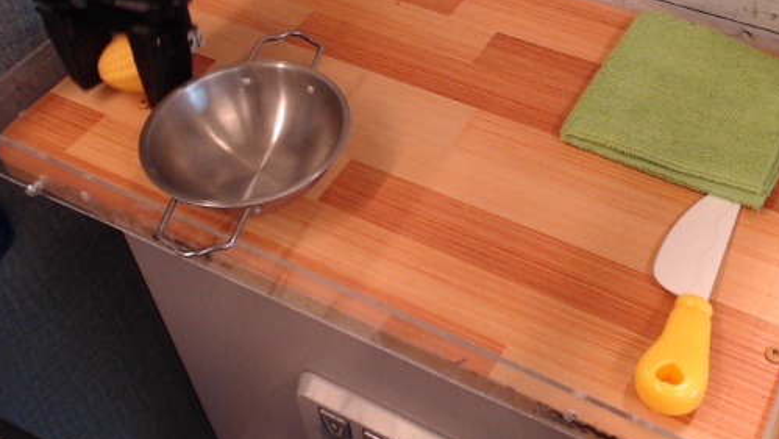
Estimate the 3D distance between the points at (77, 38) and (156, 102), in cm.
5.7
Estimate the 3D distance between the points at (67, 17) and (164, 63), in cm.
6.0
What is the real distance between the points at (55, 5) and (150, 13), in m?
0.059
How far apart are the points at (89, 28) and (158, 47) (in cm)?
6.6
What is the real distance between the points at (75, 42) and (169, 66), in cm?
5.3
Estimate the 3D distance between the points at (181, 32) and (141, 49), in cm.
2.2
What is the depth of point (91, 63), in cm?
50.5
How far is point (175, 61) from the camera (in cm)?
48.7
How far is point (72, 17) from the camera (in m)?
0.485
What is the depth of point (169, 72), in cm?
48.5
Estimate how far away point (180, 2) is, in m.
0.445
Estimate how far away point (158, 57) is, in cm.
46.2
